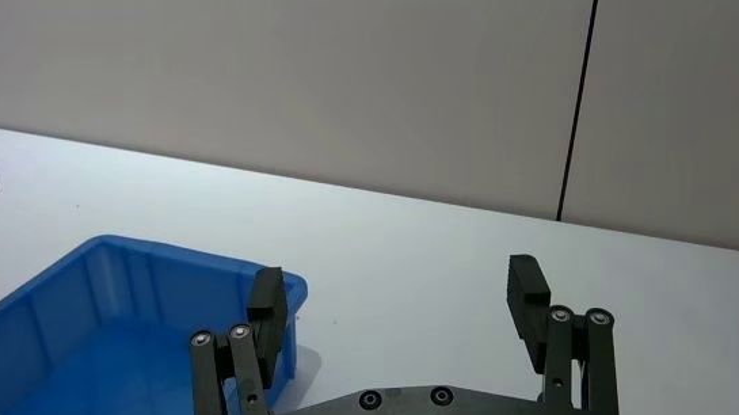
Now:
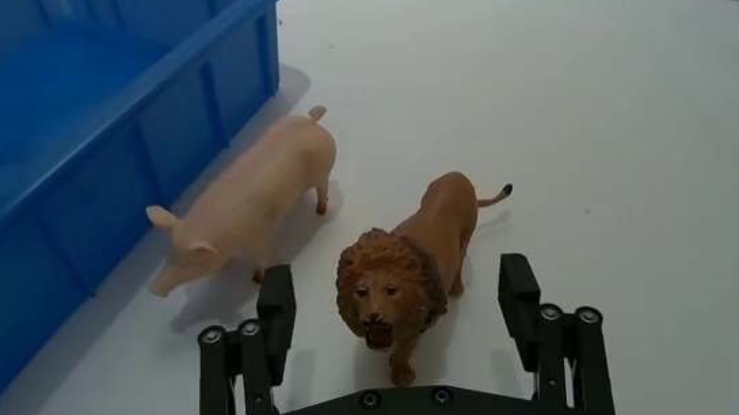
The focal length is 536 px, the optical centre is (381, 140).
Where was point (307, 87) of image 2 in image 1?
[320, 364]
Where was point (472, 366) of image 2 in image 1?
out of view
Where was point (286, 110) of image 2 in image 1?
[305, 389]
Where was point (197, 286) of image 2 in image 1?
out of view
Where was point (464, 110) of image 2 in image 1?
[450, 373]
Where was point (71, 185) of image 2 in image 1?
out of view
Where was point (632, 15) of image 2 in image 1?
[575, 262]
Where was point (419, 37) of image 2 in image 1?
[406, 303]
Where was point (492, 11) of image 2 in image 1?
[462, 270]
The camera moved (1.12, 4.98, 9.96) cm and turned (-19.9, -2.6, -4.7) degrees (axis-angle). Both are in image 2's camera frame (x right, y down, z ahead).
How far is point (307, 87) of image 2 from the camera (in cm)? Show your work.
Match in image 1: (320, 364)
Lens distortion: small
Corrected for the turn = (320, 364) rotated by (19.9, 2.6, 4.7) degrees = (339, 161)
Parallax in y = 161 - 87 = 74 px
Pixels from centre = 161 - 140 = 21 px
Depth = (focal length · move down - pixels from centre · move ahead) / parallax = (536 · 4.98 - 21 · 9.96) / 74 = (2669.28 - 209.16) / 74 = 2460.12 / 74 = 33.2 cm
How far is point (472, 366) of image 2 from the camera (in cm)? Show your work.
Match in image 1: out of view, so can't triangulate
Depth ≈ 20.8 cm
